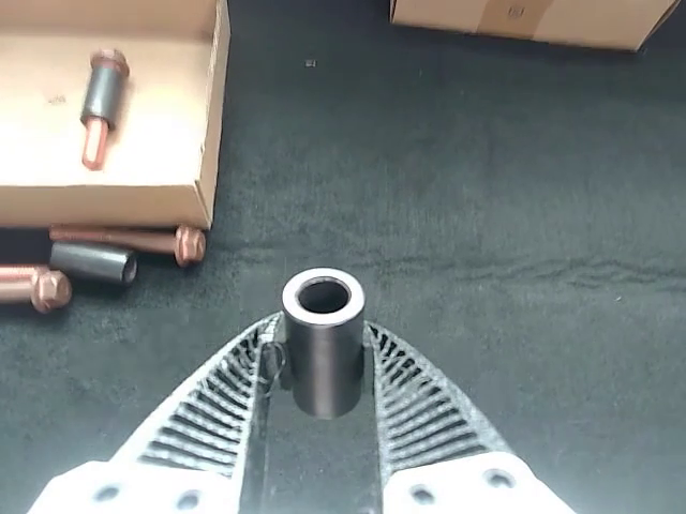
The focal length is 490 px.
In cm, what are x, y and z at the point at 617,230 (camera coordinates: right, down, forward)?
(16.3, -1.1, 28.6)

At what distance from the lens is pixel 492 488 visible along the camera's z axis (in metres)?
0.07

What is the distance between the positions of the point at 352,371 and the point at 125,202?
0.526ft

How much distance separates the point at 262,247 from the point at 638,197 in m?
0.23

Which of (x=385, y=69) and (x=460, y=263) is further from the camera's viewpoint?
(x=385, y=69)

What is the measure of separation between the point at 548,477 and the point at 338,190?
0.583ft

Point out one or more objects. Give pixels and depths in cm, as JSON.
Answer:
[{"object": "dark sleeve", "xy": [324, 343], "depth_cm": 11.1}]

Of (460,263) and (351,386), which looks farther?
(460,263)

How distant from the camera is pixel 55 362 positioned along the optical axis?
22.6 centimetres

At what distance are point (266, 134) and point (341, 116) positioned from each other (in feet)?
0.16

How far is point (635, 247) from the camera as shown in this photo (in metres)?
0.28

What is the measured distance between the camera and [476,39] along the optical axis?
353 millimetres

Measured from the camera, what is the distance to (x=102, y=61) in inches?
11.12

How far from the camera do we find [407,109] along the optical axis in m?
0.32

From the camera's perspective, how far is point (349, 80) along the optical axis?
0.32 metres

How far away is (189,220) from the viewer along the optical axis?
248 millimetres

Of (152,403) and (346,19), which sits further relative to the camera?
(346,19)

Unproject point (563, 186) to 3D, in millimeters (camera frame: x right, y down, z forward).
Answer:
(137, -38, 298)
